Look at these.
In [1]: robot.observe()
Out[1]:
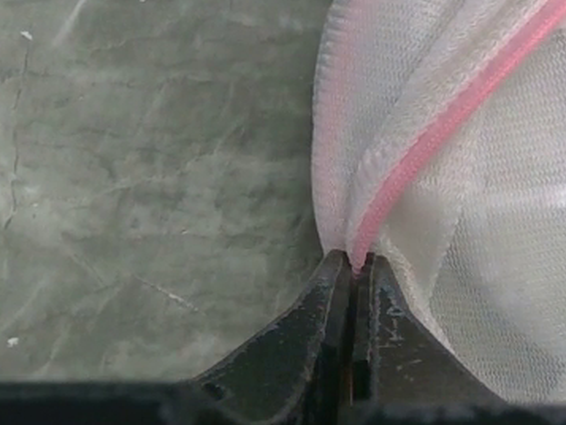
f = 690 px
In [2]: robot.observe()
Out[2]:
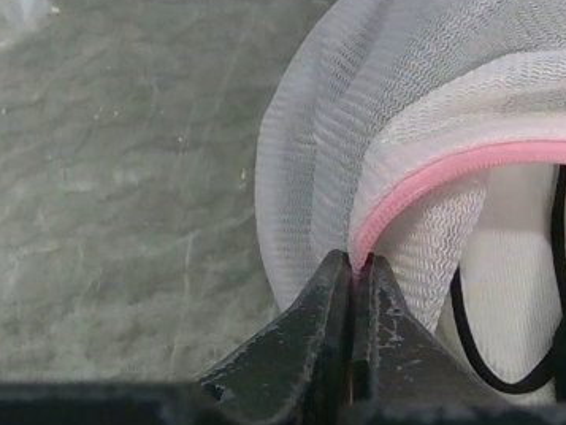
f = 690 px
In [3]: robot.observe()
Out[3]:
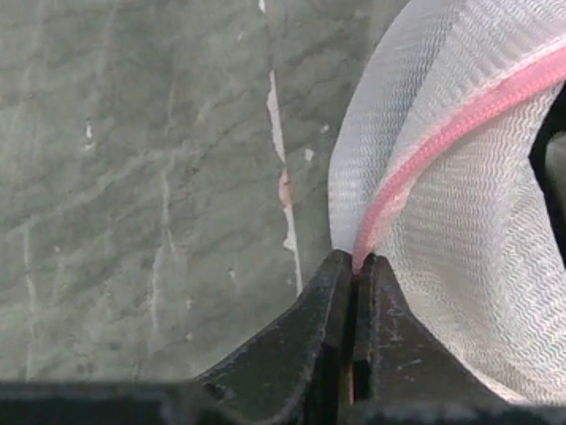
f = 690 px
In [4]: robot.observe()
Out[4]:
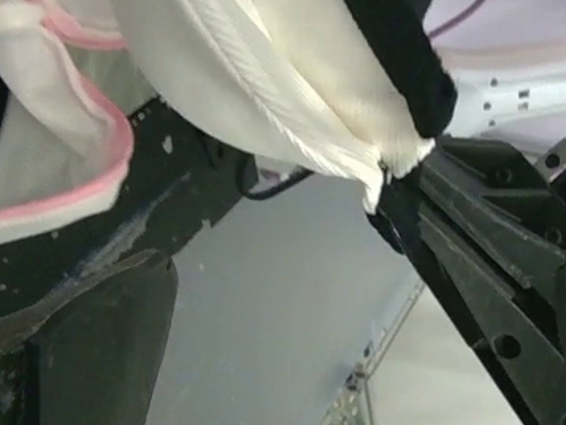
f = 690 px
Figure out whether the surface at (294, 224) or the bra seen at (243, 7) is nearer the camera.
The bra seen at (243, 7).
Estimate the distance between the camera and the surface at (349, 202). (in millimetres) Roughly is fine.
758 mm.
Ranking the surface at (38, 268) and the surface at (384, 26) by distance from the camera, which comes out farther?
The surface at (38, 268).
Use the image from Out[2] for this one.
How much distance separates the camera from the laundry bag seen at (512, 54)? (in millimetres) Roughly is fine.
140 mm.
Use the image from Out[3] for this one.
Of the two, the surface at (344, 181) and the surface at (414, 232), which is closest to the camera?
The surface at (414, 232).
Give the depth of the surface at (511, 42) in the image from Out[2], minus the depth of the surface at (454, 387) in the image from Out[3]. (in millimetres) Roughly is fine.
66 mm.
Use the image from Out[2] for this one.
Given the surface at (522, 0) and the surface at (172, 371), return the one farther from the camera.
The surface at (172, 371).
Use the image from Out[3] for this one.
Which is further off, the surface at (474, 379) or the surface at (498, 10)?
The surface at (498, 10).
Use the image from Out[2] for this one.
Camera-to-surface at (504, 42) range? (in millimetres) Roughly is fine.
142 mm.
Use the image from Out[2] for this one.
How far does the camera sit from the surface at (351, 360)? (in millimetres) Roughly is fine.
94 mm.
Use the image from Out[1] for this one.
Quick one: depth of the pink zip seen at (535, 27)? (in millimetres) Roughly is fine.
120 mm.
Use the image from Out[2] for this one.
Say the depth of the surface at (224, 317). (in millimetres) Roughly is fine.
225 mm.
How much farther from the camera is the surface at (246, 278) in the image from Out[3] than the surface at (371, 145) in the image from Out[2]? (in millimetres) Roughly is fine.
51 mm.
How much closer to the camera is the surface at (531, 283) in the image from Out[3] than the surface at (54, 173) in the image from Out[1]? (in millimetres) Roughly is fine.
48 mm.
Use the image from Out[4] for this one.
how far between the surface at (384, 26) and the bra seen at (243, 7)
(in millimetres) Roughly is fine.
34 mm.
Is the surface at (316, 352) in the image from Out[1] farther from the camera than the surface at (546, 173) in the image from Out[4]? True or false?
False.
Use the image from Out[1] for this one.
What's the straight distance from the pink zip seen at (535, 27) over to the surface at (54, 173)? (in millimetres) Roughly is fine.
117 mm.
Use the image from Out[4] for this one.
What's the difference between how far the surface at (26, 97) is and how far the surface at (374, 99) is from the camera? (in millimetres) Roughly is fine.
119 mm.
